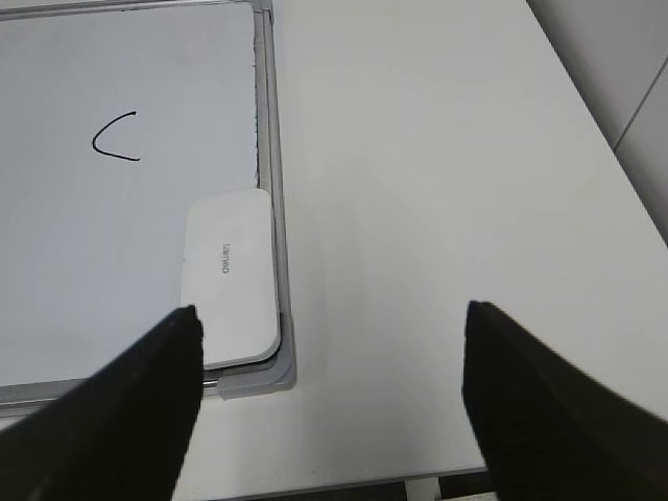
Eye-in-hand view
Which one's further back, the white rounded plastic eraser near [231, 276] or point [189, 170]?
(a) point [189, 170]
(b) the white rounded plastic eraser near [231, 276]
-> a
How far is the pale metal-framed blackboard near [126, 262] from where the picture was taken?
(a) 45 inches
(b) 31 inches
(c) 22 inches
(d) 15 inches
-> d
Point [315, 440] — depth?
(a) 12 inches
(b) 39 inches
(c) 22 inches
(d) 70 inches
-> a
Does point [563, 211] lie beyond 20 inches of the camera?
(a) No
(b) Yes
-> a
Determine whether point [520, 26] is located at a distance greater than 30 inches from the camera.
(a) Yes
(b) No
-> b
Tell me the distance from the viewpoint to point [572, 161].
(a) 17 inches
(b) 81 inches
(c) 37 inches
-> a
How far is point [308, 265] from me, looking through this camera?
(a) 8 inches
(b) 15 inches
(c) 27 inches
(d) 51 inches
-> b
